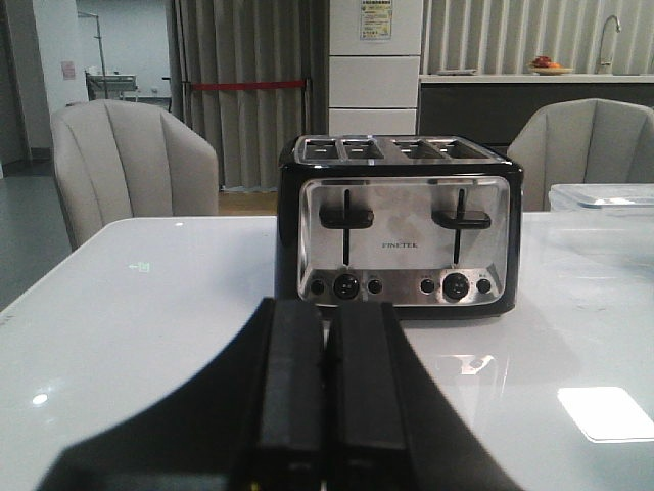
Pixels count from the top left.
Q: How much larger is the depth of pixel (x=422, y=304) than that of pixel (x=344, y=403)? Don't use digits.
A: forty-four centimetres
Q: How much larger is the depth of pixel (x=442, y=316) than that of pixel (x=301, y=398)? Don't use digits.
A: forty-five centimetres
Q: How much larger is the depth of pixel (x=590, y=277) than that of pixel (x=434, y=391)? Don't use digits.
A: fifty-eight centimetres
Q: Where along the depth axis is pixel (x=446, y=405), counting from the camera? Don't use digits.
A: eight centimetres
Q: Pixel (x=422, y=304) is how far from pixel (x=344, y=403)? Don't use digits.
A: forty-six centimetres
